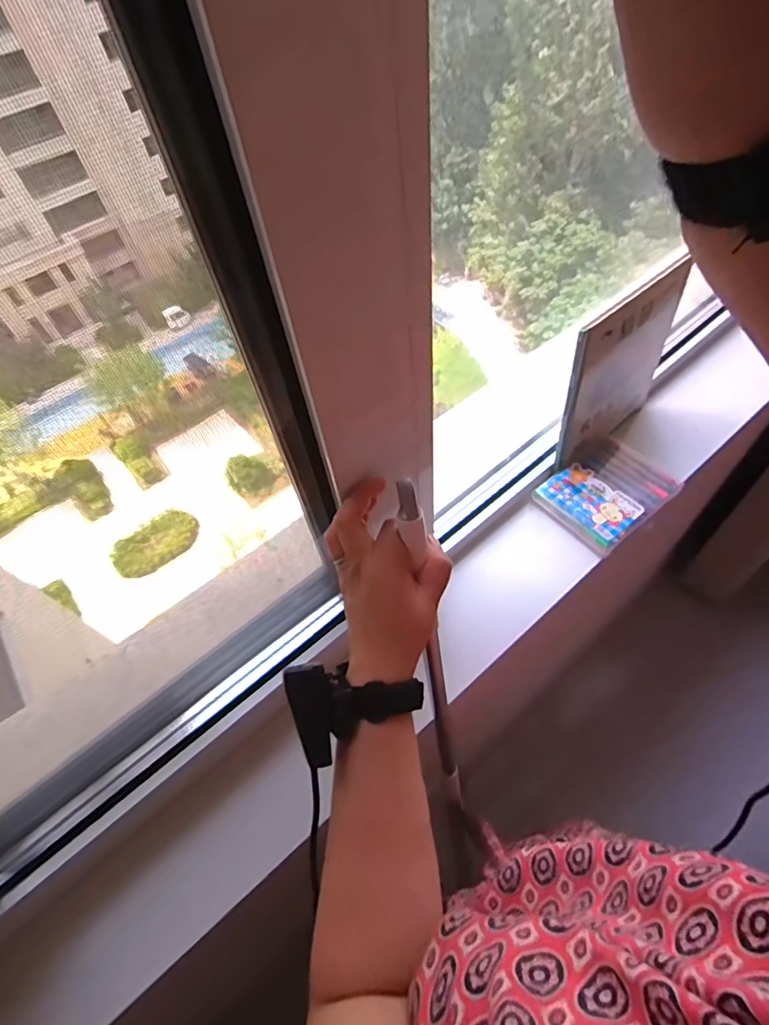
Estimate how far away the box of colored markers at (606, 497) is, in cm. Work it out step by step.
Edge pixels: (565, 527), (644, 458)
True size ≈ 14.6 cm
Size in pixels = √((644 - 565)² + (527 - 458)²) = 105 px
Focal length ≈ 500 px
Distance = focal length · true size / size in pixels = 500 · 14.6 / 105 = 69.5 cm
